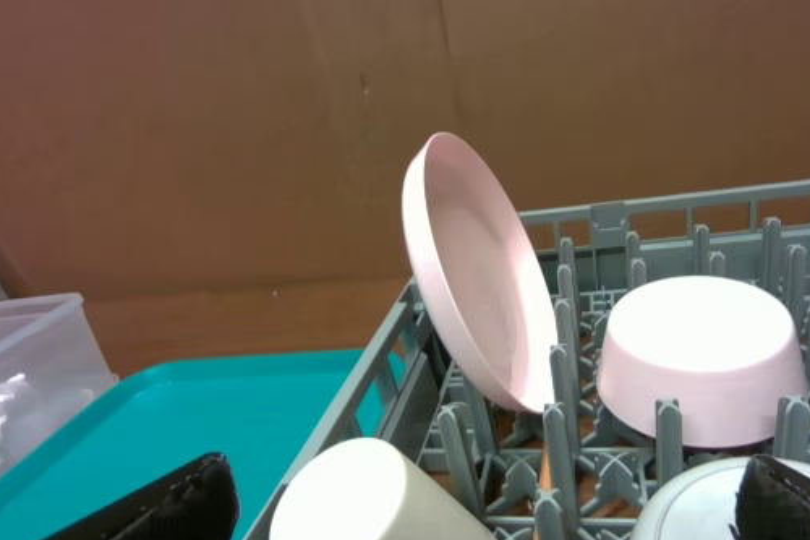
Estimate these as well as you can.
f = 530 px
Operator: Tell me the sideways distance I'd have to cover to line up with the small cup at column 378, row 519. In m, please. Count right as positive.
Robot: -0.036
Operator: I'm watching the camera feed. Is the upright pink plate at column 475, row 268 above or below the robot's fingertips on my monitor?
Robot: above
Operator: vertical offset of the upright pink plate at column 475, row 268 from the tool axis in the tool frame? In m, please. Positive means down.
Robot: 0.063
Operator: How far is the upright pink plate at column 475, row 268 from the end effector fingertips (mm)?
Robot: 263
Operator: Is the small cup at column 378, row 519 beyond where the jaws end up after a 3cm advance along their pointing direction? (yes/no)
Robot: yes
